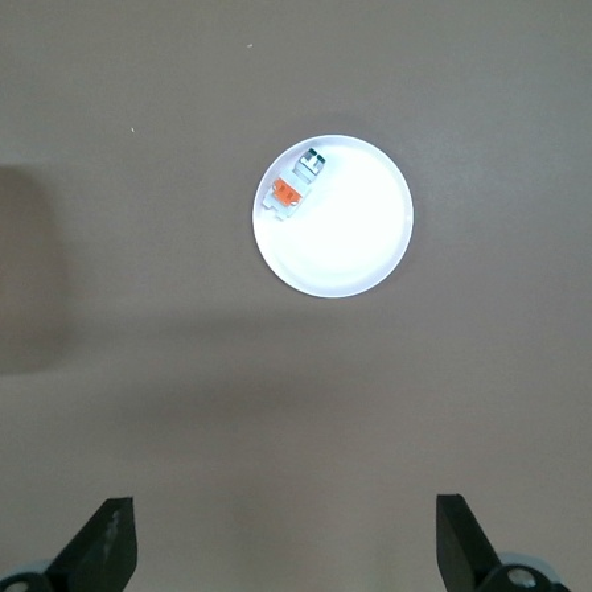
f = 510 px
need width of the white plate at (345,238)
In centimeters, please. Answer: 18.6cm
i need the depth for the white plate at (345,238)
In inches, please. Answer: 23.9in
